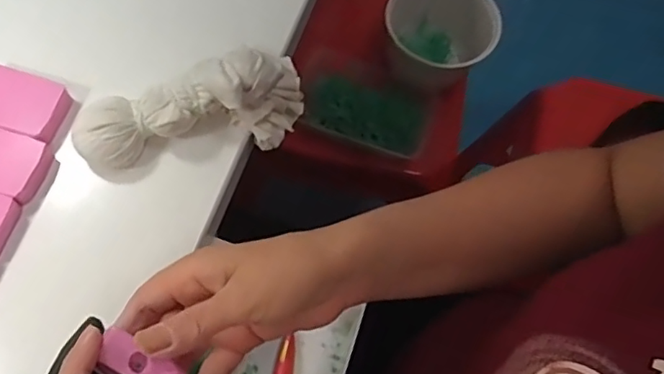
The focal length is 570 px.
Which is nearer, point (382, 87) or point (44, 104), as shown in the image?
point (44, 104)

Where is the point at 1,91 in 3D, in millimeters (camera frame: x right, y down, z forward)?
(-239, -69, 389)

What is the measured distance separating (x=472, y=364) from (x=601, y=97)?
22.09 inches

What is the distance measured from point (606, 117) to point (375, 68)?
32.6cm

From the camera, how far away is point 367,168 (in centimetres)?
72.4

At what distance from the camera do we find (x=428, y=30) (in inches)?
31.10

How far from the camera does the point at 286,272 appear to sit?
29.0 centimetres

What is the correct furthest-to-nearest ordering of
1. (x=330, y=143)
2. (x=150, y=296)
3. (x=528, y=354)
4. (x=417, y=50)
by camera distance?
(x=417, y=50) > (x=330, y=143) > (x=150, y=296) > (x=528, y=354)

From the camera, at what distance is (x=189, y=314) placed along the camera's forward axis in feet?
0.912

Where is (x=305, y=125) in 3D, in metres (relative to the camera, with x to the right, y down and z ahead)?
(-0.033, -0.075, 0.697)

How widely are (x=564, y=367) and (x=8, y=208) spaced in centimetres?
33.6

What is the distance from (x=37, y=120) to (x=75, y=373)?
216mm

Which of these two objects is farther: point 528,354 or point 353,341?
point 353,341

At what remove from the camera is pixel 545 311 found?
0.964ft

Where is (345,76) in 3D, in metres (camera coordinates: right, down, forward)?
(0.015, -0.141, 0.737)

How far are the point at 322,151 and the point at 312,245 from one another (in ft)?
1.391

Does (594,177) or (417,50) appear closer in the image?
(594,177)

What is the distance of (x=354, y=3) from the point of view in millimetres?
784

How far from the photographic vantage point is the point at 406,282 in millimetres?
337

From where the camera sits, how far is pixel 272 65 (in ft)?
1.308

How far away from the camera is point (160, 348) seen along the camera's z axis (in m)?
0.268

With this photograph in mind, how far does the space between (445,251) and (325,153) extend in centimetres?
40.0

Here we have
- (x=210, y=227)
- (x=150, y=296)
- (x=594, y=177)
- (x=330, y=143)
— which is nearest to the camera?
(x=150, y=296)
